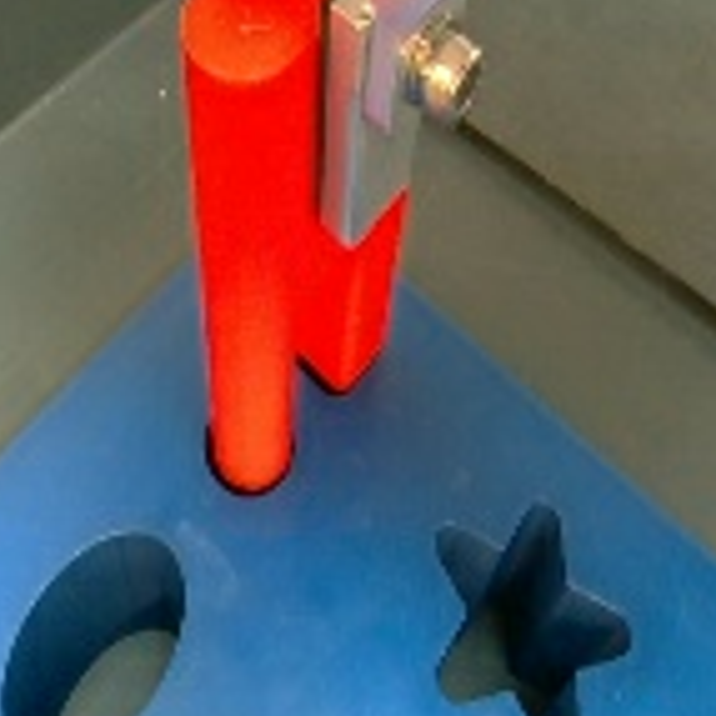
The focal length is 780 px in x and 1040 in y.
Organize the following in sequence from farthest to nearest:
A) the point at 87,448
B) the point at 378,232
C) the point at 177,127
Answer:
the point at 177,127, the point at 87,448, the point at 378,232

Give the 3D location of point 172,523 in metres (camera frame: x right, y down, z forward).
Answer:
(-0.045, 0.030, 0.186)

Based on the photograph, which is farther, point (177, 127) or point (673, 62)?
point (177, 127)

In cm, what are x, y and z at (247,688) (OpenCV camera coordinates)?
(-2.4, 5.4, 17.2)

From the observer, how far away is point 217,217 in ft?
0.442

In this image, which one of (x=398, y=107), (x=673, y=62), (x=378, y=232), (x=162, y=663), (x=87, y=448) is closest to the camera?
(x=398, y=107)

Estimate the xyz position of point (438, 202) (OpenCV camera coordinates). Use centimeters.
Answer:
(3.1, -4.6, 31.0)

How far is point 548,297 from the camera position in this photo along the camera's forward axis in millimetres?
296

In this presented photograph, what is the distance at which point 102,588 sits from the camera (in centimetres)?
19.4

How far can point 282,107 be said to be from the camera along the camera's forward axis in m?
0.120

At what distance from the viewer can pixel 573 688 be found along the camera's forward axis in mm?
184

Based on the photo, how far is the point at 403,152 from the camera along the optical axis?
145 millimetres

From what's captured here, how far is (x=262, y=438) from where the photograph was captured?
17.9 centimetres

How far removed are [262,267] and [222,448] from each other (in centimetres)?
5.4

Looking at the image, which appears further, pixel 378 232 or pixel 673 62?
pixel 673 62

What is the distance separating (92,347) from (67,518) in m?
0.088

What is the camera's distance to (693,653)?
0.624 ft

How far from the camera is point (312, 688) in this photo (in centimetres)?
17.4

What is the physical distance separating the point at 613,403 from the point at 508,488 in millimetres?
92

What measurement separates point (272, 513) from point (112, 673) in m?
0.063

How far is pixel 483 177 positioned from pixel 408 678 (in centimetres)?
18.1

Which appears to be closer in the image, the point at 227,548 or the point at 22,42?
the point at 227,548

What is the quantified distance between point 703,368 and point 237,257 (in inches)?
8.18
